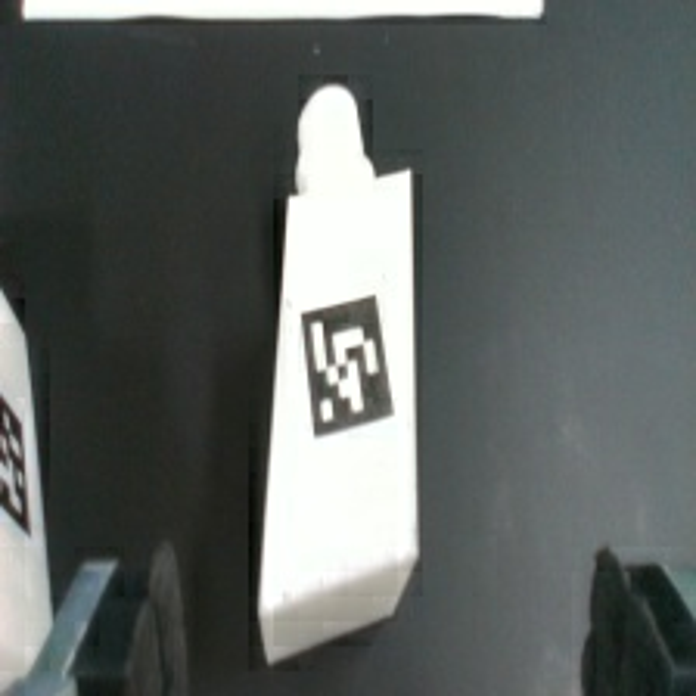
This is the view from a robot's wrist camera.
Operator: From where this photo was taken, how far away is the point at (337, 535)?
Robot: The camera is 4 inches from the point at (337, 535).
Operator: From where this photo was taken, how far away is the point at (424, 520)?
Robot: The camera is 6 inches from the point at (424, 520).
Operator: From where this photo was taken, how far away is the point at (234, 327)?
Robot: The camera is 6 inches from the point at (234, 327).
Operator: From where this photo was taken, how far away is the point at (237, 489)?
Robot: The camera is 6 inches from the point at (237, 489).
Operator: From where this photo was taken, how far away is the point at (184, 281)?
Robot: The camera is 6 inches from the point at (184, 281).
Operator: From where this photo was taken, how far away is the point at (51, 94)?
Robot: The camera is 7 inches from the point at (51, 94).
